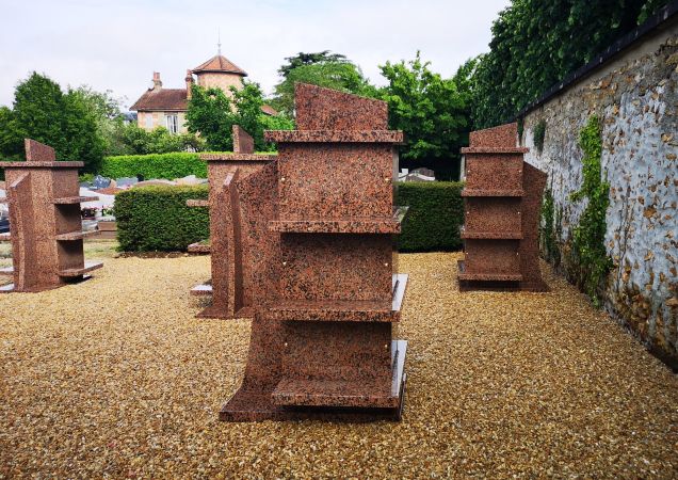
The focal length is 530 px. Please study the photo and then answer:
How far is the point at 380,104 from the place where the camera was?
3717mm

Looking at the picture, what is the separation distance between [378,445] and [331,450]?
33 centimetres

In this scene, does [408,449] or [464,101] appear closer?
[408,449]

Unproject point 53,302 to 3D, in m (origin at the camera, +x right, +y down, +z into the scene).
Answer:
(-4.41, 0.96, 8.20)

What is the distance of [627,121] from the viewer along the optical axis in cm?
629

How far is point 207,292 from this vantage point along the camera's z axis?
24.5 ft

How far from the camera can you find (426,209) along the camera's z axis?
41.0ft

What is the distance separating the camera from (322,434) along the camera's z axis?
3.74 meters

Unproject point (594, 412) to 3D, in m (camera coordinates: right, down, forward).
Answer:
(1.95, 1.31, 4.04)

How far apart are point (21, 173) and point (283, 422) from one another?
23.1ft

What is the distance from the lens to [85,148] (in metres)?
32.2

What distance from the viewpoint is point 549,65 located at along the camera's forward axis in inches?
448

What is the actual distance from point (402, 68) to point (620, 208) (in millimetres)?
18870

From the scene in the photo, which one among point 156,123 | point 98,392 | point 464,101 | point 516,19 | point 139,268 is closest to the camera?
point 98,392

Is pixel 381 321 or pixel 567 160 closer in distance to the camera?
pixel 381 321

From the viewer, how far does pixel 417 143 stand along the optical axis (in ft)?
75.4

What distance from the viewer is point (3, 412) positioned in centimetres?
427

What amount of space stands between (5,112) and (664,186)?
36.1 metres

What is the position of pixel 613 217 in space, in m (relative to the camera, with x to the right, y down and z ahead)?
(3.46, -0.29, 6.68)

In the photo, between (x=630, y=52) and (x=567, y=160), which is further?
(x=567, y=160)

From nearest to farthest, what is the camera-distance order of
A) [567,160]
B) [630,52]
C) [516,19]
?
1. [630,52]
2. [567,160]
3. [516,19]

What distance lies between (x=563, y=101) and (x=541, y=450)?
7598 mm

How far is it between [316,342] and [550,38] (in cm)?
912
